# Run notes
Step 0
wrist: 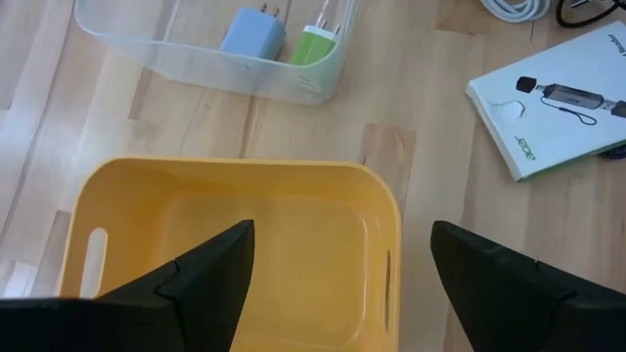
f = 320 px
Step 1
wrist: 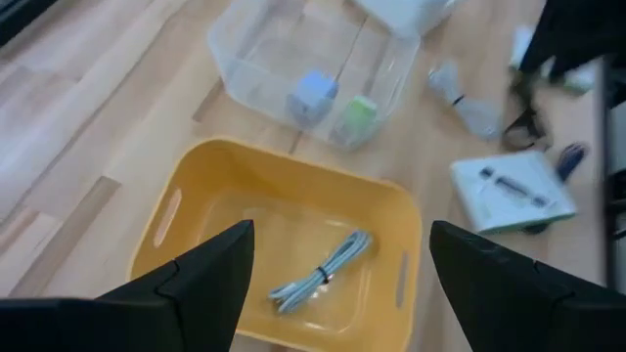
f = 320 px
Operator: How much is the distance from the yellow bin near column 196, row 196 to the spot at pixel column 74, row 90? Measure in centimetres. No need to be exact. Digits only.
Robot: 21
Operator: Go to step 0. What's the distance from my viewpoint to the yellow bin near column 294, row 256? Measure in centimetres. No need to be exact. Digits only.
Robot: 26
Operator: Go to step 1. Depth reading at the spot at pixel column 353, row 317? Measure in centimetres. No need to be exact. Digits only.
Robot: 30
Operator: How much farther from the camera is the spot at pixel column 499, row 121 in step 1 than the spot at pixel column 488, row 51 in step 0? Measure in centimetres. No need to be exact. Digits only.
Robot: 15
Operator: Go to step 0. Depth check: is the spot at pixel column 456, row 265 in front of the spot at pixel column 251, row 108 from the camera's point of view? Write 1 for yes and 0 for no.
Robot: 1
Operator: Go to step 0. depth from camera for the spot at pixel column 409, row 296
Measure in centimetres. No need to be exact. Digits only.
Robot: 24
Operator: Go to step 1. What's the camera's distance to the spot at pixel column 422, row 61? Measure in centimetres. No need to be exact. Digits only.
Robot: 44
